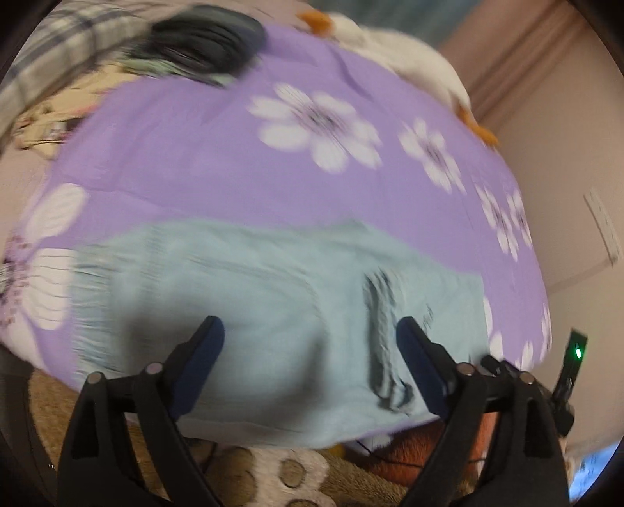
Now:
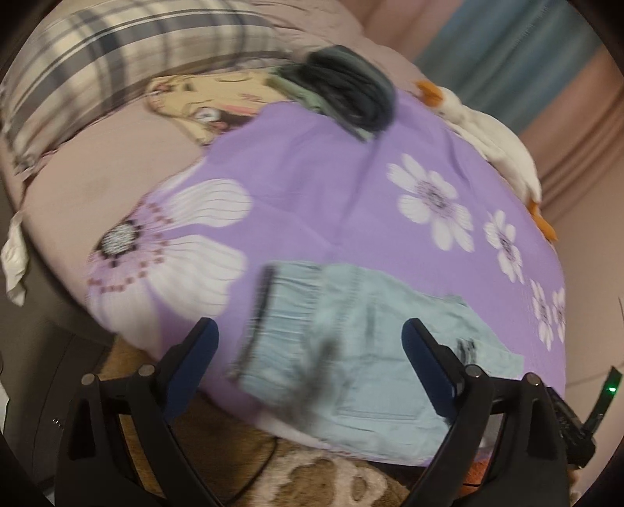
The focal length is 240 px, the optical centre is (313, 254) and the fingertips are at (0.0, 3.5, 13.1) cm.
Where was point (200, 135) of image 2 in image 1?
[51, 152]
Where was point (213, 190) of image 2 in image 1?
[55, 200]
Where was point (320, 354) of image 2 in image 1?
[130, 337]
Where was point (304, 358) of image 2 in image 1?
[113, 345]
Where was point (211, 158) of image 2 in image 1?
[56, 170]
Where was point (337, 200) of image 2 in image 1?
[174, 156]
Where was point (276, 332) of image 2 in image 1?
[82, 323]
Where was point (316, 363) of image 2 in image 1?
[128, 348]
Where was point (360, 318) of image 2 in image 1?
[178, 285]
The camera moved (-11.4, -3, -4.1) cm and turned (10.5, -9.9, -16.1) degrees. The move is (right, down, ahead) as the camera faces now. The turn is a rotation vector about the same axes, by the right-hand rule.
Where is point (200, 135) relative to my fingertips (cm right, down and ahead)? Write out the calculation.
Match in image 1: (51, 152)
Lens distortion: too large to triangulate
Depth ≈ 25.2 cm
Right of the camera ≈ -14.4 cm
Down from the camera ≈ -15.2 cm
From the fingertips = (right, down, depth) - fingertips = (-14.4, -15.2, 25.2) - (0.0, 3.5, 13.1) = (-14.4, -18.7, 12.1) cm
If I closed now, would that point be between the fingertips? no
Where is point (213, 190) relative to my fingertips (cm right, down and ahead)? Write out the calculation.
Match in image 1: (55, 200)
Lens distortion: too large to triangulate
Depth ≈ 22.2 cm
Right of the camera ≈ -10.2 cm
Down from the camera ≈ -6.5 cm
From the fingertips = (right, down, depth) - fingertips = (-10.2, -6.5, 22.2) - (0.0, 3.5, 13.1) = (-10.2, -10.0, 9.1) cm
If I closed now, would that point be between the fingertips? no
